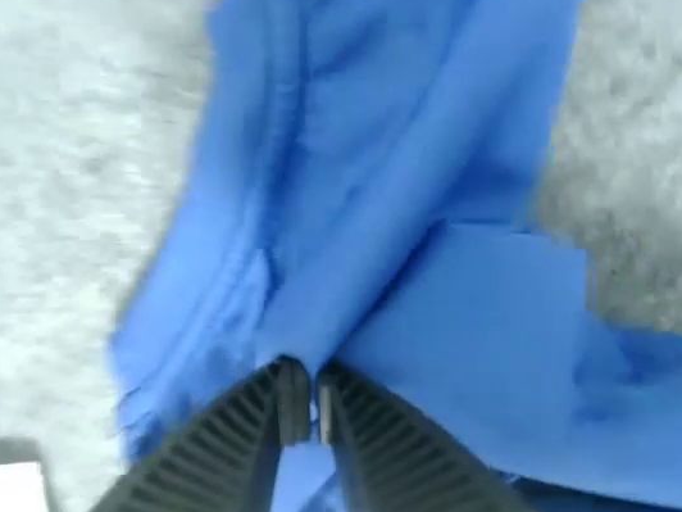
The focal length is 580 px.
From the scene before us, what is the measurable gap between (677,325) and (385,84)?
0.119m

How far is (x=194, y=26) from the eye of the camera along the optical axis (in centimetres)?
15.5

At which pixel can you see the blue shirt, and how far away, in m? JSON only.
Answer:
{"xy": [423, 154], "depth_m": 0.141}

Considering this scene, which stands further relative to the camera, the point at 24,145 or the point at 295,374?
the point at 24,145

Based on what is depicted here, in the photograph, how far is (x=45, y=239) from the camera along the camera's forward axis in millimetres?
176

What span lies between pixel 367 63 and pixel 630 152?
3.08 inches

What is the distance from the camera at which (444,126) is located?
0.460 feet

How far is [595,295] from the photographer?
178 mm

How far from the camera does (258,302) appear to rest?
0.165 metres

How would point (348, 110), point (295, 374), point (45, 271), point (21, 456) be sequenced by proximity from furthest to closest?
point (21, 456), point (45, 271), point (348, 110), point (295, 374)

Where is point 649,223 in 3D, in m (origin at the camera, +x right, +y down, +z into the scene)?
(0.091, -0.009, 0.171)

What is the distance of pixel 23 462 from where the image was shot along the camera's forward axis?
0.200m

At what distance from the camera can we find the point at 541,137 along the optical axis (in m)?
0.151

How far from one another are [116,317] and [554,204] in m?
0.139

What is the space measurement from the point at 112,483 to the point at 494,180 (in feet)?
0.541

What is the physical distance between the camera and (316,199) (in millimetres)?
155

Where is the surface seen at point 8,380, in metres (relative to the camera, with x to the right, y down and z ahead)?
(-0.110, 0.041, 0.191)

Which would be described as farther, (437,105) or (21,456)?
(21,456)
